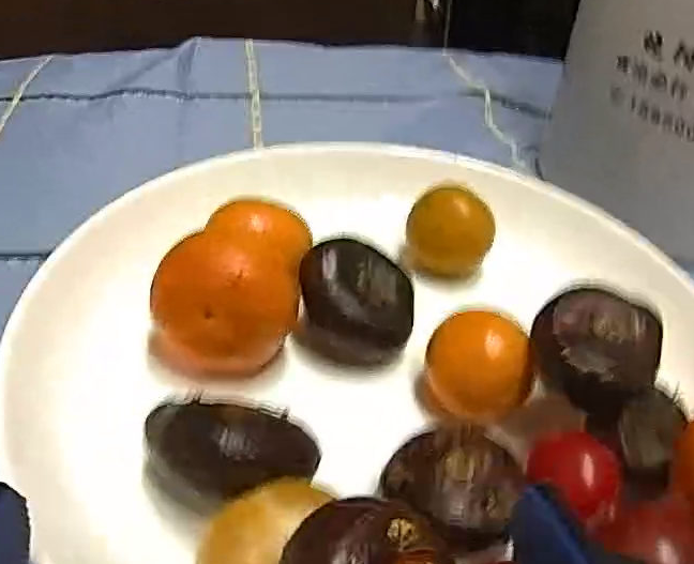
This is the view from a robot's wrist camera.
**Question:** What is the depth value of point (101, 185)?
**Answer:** That's 311 mm.

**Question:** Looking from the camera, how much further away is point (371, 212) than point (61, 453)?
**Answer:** About 125 mm further away.

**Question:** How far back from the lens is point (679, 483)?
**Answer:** It's roughly 162 mm from the lens.

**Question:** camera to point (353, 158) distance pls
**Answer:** Roughly 293 mm from the viewpoint.

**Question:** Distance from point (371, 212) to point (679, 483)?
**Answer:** That's roughly 174 mm.

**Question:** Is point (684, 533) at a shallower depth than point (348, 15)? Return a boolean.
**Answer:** true

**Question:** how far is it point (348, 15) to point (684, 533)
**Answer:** My estimate is 1009 mm.

